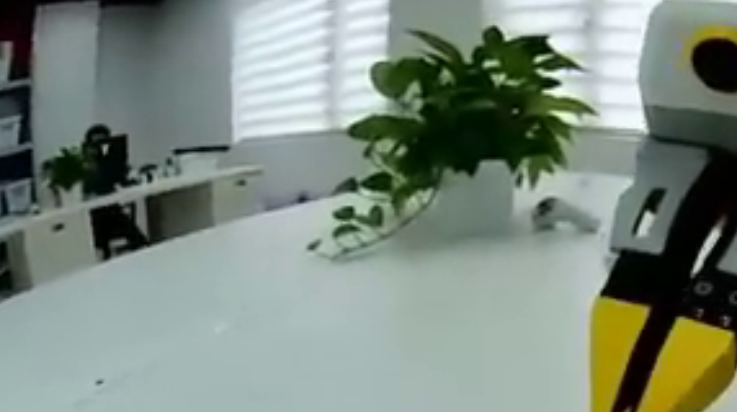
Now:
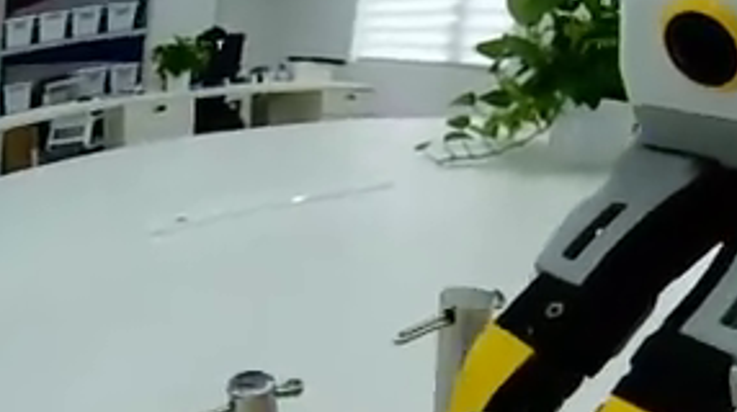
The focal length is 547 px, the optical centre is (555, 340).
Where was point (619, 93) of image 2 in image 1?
[496, 152]
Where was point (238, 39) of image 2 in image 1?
[121, 141]
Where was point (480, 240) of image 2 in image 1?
[393, 340]
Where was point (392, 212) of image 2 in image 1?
[297, 333]
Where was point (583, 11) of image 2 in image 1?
[446, 75]
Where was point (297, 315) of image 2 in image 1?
out of view
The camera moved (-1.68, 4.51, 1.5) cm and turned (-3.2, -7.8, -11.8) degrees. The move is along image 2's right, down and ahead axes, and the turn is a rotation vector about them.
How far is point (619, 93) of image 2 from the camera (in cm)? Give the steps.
Same point in image 1: (496, 152)
Lens distortion: too large to triangulate
Estimated depth ≈ 80.5 cm
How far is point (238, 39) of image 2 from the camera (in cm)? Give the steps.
Same point in image 1: (121, 141)
Lens distortion: too large to triangulate
Estimated depth ≈ 275.6 cm
